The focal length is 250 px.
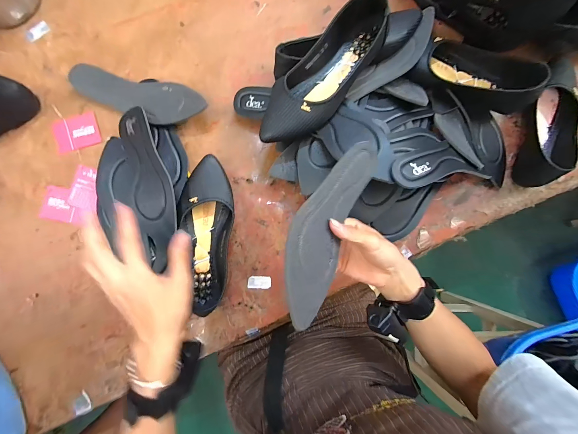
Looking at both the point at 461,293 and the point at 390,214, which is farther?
the point at 461,293

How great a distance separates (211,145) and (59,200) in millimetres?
273

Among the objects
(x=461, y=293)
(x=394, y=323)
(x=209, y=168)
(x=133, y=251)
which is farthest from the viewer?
(x=461, y=293)

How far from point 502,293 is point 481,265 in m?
0.136

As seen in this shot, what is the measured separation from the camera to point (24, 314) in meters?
0.411

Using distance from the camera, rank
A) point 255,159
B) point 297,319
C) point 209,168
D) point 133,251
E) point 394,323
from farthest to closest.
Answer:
point 255,159
point 209,168
point 394,323
point 133,251
point 297,319

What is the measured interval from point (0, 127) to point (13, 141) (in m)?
0.024

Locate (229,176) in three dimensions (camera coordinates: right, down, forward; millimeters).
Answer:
(-107, -71, 443)

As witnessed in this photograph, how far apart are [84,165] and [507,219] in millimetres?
1368

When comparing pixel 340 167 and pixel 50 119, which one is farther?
pixel 50 119

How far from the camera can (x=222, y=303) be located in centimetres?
42.7

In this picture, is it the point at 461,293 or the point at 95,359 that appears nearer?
the point at 95,359

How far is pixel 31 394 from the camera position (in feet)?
1.329

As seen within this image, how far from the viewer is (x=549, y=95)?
0.482 meters

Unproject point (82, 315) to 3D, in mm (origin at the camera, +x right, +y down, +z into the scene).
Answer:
(-349, 167, 420)

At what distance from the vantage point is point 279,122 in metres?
0.364

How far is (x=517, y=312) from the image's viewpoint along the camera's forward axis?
1068mm

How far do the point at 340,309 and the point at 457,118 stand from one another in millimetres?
416

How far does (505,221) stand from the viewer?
1015 mm

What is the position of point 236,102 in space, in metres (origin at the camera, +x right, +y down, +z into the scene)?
(-0.090, -0.196, 0.428)

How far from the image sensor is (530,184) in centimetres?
44.8

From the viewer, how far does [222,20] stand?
455 mm

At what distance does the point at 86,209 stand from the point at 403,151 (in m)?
0.528
